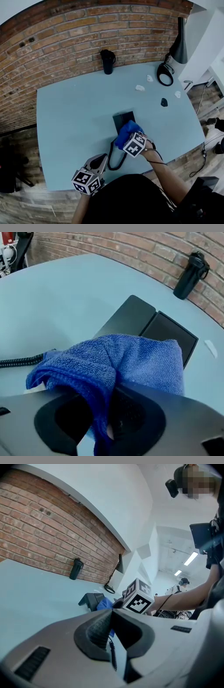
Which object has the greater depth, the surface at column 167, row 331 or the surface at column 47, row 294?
surface at column 47, row 294

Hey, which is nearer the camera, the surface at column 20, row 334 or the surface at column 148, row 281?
surface at column 20, row 334

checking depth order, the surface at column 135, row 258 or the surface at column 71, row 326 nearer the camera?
surface at column 71, row 326

